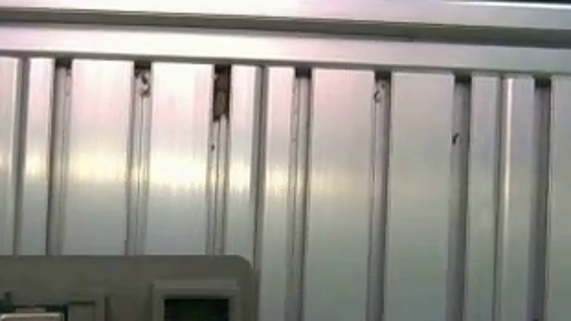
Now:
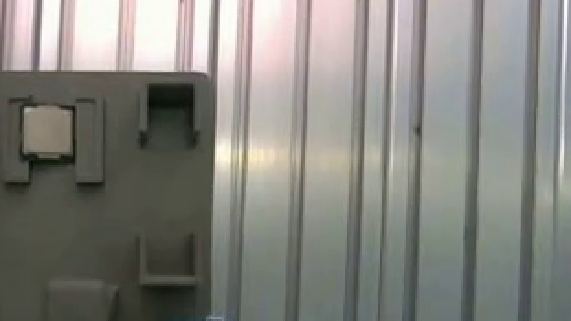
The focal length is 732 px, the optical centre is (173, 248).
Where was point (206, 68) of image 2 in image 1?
[246, 248]
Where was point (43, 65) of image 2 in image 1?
[26, 242]
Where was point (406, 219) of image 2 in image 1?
out of view
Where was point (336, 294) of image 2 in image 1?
out of view
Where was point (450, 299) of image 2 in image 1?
out of view
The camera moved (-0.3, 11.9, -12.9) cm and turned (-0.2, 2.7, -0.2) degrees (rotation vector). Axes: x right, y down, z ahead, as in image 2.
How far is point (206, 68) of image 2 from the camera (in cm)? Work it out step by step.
In image 1: (246, 248)
Lens distortion: small
With the camera's turn undone = (246, 248) rotated by (0.2, -2.7, 0.2) degrees = (211, 246)
Disparity in y = 246 - 68 = 178 px
Pixels from centre = 246 - 248 = -2 px
Depth = (focal length * move down - pixels from centre * move ahead) / disparity = (732 * 11.9 - (-2) * (-12.9)) / 178 = (8710.8 - 25.8) / 178 = 8685 / 178 = 48.8 cm
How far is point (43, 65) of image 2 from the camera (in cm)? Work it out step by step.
In image 1: (26, 242)
Lens distortion: small
With the camera's turn undone = (26, 242) rotated by (0.2, -2.7, 0.2) degrees = (-10, 239)
Disparity in y = 239 - 65 = 174 px
Pixels from centre = 239 - 248 = -9 px
Depth = (focal length * move down - pixels from centre * move ahead) / disparity = (732 * 11.9 - (-9) * (-12.9)) / 174 = (8710.8 - 116.1) / 174 = 8594.7 / 174 = 49.4 cm
